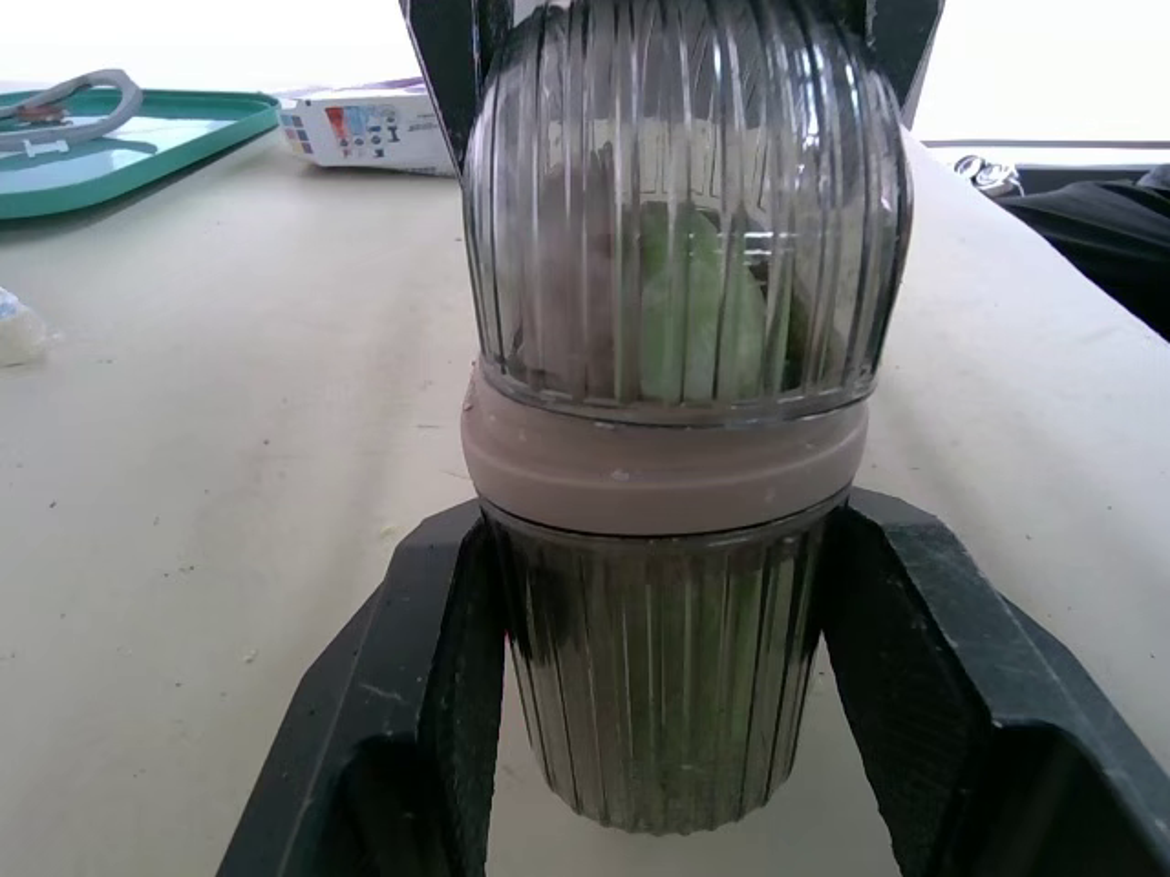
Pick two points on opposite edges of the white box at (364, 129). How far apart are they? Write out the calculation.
Actual span ≈ 4.0 cm
Edge pixels: (361, 88), (368, 167)
Span in the image = √((368 − 361)² + (167 − 88)²) = 79 px
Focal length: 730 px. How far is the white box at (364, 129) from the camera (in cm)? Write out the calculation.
Depth = focal length × actual span ÷ span in the image = 730 × 4.0 ÷ 79 = 37.0 cm
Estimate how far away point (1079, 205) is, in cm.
93.6
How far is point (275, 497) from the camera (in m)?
0.18
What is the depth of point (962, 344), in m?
0.24
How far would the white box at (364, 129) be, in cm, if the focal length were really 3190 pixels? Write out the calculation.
Depth = focal length × actual span ÷ span in the image = 3190 × 4.0 ÷ 79 = 161.5 cm
